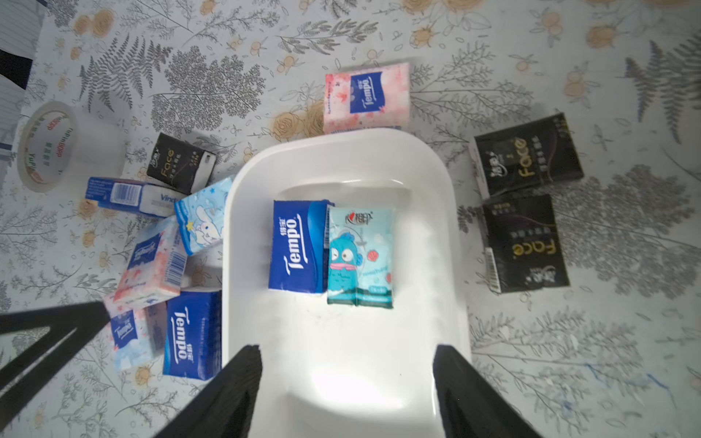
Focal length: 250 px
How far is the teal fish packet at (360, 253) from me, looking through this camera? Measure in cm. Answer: 18.9 cm.
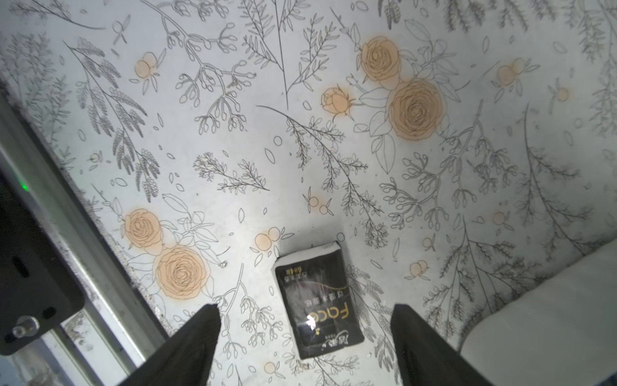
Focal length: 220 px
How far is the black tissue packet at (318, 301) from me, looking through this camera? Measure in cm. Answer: 13.8 cm.
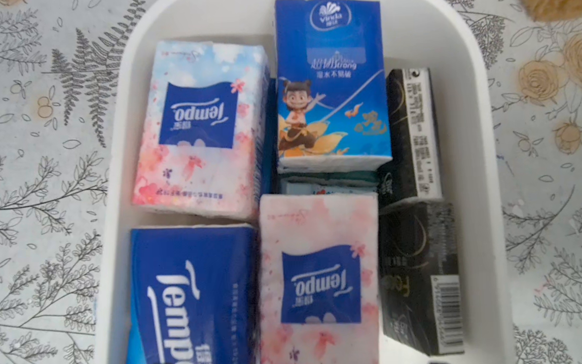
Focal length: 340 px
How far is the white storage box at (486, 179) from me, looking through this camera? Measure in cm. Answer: 14.4 cm.
